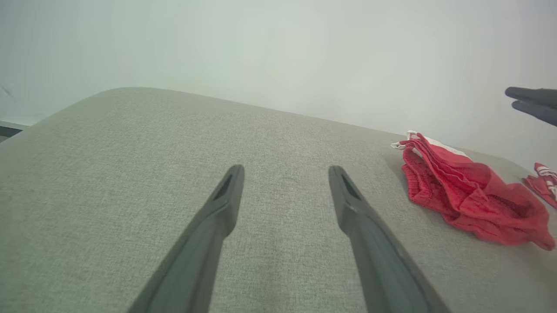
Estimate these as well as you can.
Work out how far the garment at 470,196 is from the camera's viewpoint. 22.9 cm.
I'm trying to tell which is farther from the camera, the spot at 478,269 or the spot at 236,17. The spot at 236,17.
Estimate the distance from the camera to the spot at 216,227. 7.6 cm.
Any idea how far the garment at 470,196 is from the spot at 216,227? 28.1 cm.
